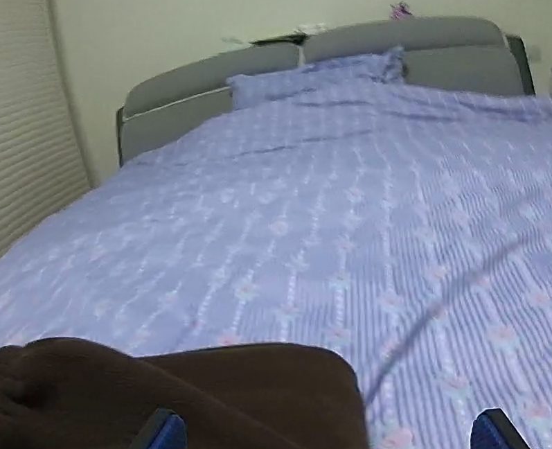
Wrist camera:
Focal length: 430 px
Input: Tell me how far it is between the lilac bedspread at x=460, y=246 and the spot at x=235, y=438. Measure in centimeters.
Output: They're about 33.9 centimeters apart.
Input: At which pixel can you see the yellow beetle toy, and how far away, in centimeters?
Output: I can't see the yellow beetle toy here.
